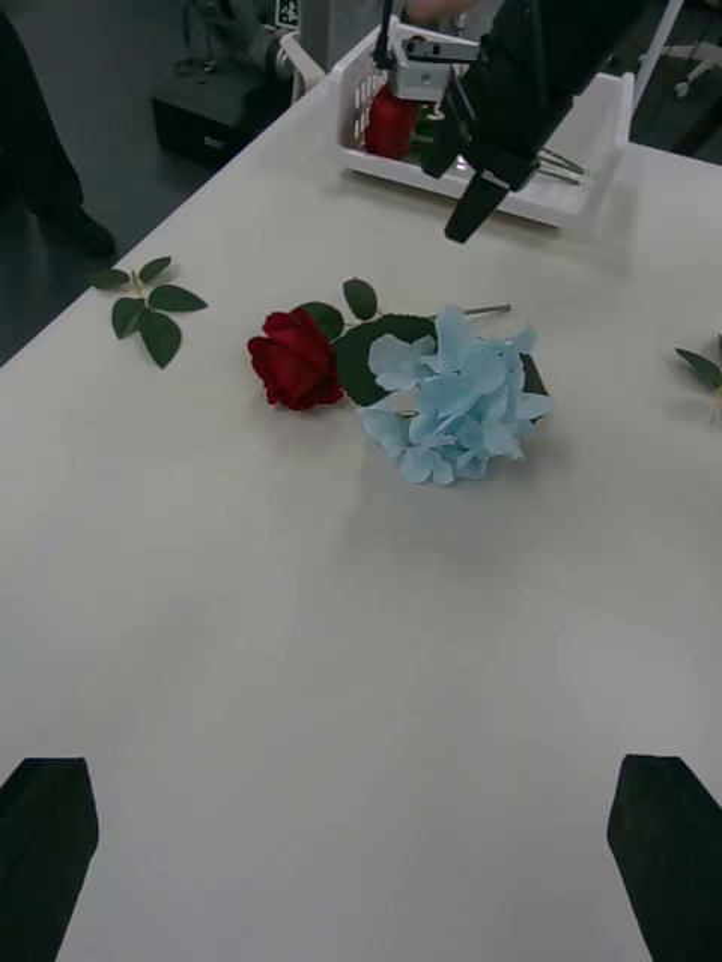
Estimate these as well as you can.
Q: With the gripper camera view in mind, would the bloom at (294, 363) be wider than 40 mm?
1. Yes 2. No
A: 1
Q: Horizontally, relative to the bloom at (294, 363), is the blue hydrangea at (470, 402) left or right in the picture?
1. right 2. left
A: 1
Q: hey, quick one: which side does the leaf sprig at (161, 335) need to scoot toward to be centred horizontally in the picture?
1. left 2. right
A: 2
